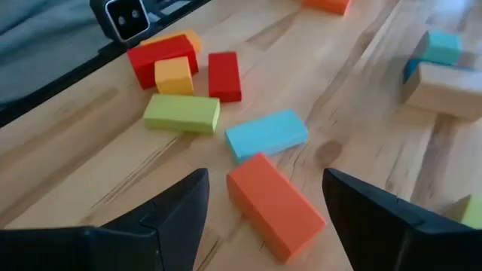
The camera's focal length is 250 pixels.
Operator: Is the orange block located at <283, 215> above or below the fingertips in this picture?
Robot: In the picture, the orange block located at <283, 215> is below the fingertips.
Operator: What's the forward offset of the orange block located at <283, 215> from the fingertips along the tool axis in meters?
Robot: It's 0.021 m.
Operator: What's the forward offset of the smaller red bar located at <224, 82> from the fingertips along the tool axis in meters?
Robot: It's 0.136 m.
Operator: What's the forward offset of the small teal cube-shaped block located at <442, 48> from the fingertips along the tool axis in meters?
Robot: It's 0.154 m.
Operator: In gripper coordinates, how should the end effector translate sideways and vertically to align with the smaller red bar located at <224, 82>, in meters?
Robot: It's 0.031 m left and 0.022 m up.
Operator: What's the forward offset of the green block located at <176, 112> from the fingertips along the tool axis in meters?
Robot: It's 0.104 m.
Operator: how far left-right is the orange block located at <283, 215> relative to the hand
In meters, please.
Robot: Looks like 0.011 m right.
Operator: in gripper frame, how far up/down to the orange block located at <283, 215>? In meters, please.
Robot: Go 0.037 m down.
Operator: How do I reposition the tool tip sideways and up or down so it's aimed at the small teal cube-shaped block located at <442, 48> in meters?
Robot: Approximately 0.178 m right and 0.052 m up.
